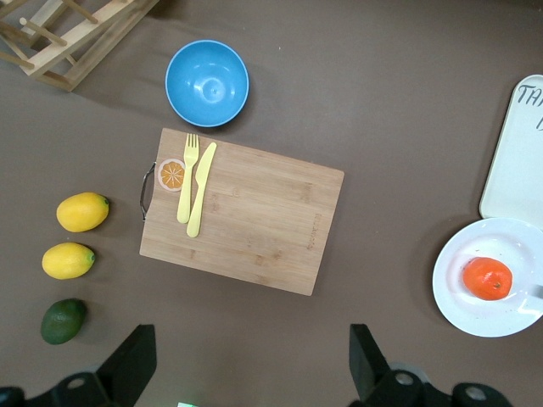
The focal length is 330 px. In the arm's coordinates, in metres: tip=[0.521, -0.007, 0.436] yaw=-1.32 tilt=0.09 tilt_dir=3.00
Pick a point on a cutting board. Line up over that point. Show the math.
Cutting board: pixel (270, 203)
Spot straight below the gripper: (276, 201)
Offset right in the picture ≈ -0.012 m
Offset up in the picture ≈ -0.003 m
Picture right, in the arm's axes = (cos(yaw), sin(yaw)) = (cos(-1.32), sin(-1.32)) = (0.248, -0.969)
Picture up, in the arm's axes = (-sin(yaw), cos(yaw)) = (0.969, 0.248)
Move = offset right · picture right + offset up · picture up = -0.012 · (0.248, -0.969) + (-0.003) · (0.969, 0.248) = (-0.006, 0.011) m
New position = tip + move = (0.521, -0.007) + (-0.006, 0.011) = (0.515, 0.004) m
Length of the move = √((-0.006)² + 0.011²) = 0.013 m
Lined up to begin with (within 0.02 m)? 0.013 < 0.02, so yes
